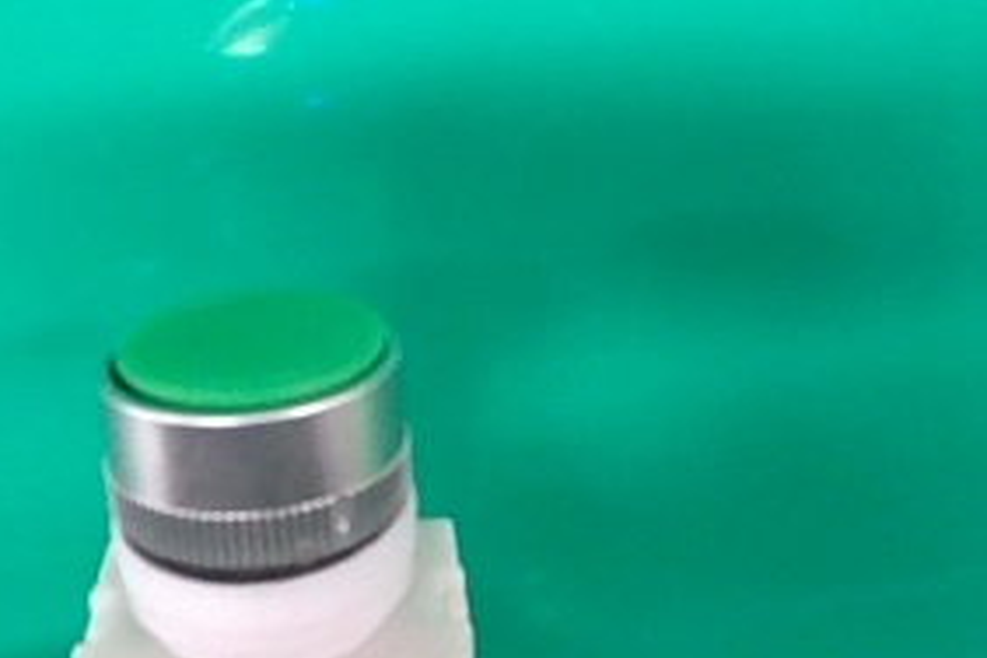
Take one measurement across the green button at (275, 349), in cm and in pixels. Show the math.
Real size ≈ 2.5 cm
Edge pixels: (113, 368), (388, 337)
Size in the image = √((388 - 113)² + (368 - 337)²) = 277 px
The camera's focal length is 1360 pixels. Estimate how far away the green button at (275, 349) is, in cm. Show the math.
Distance = focal length · real size / size in the image = 1360 · 2.5 / 277 = 12.3 cm
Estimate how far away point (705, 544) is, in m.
0.18
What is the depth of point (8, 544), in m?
0.17
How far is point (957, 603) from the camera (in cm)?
17.9
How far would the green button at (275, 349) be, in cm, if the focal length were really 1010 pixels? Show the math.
Distance = focal length · real size / size in the image = 1010 · 2.5 / 277 = 9.1 cm
